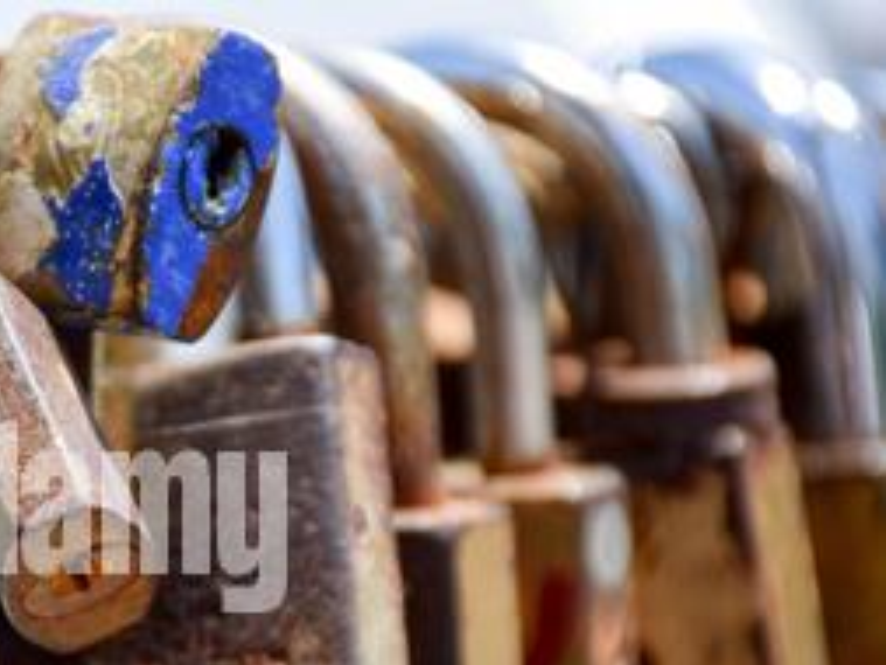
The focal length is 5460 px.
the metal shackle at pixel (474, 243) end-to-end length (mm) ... 36
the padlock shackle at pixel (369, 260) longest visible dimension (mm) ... 37
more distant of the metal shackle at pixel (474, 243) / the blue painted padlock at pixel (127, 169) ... metal shackle
